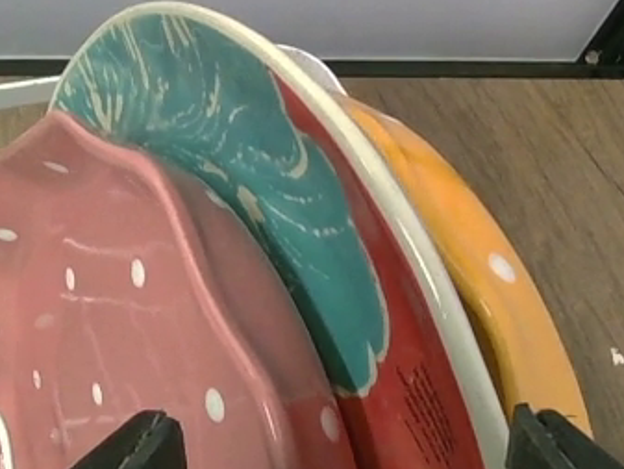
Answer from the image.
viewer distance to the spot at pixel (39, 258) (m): 0.22
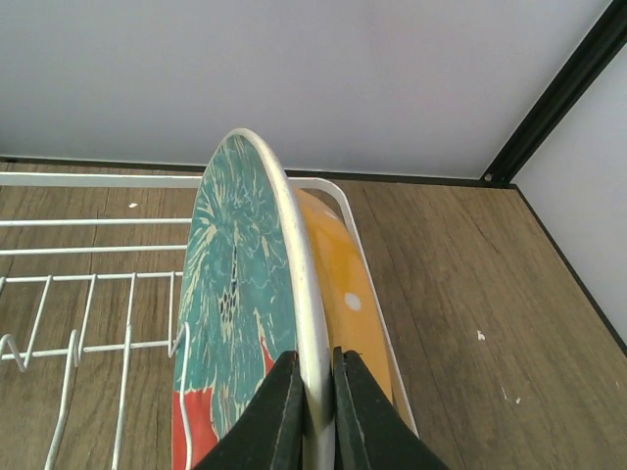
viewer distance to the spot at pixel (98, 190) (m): 0.38
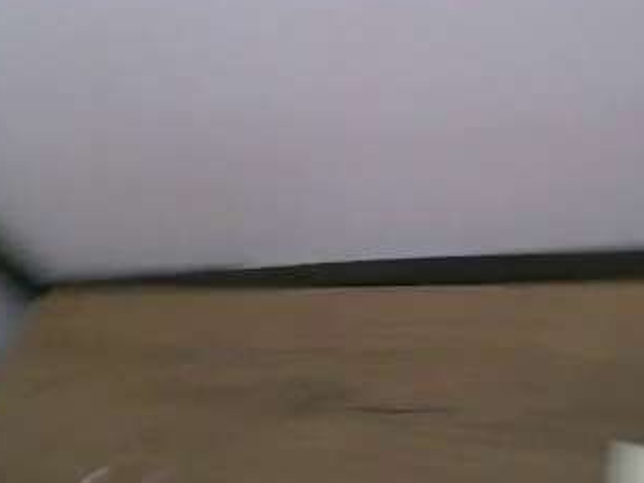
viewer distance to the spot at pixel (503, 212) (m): 0.50
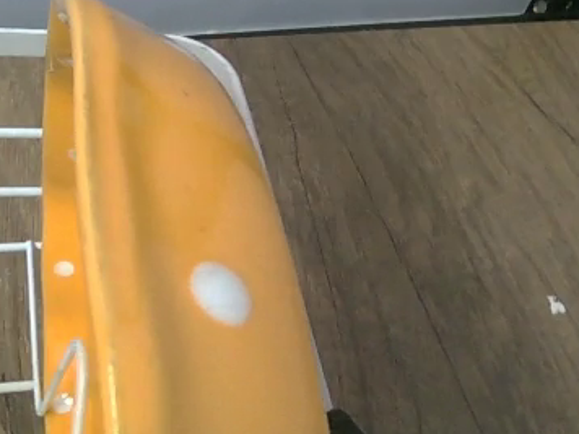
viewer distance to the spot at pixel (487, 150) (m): 0.37
